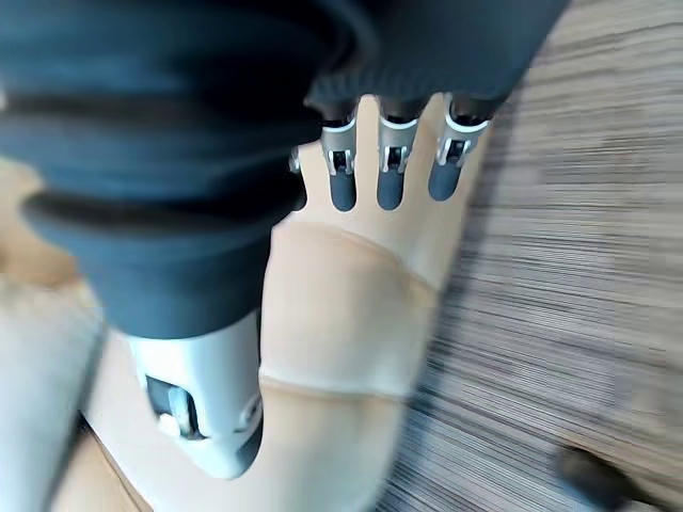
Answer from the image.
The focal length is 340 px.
farther from camera: pixel (60, 292) or pixel (590, 30)?
a. pixel (590, 30)
b. pixel (60, 292)
a
farther from camera: pixel (446, 155) or pixel (634, 178)?
a. pixel (446, 155)
b. pixel (634, 178)
b
farther from camera: pixel (364, 418) or pixel (574, 43)?
a. pixel (574, 43)
b. pixel (364, 418)
a
How far back from the lens is pixel (635, 394)?
a. 48.2 cm
b. 22.4 cm
c. 10.4 cm
d. 103.6 cm
a
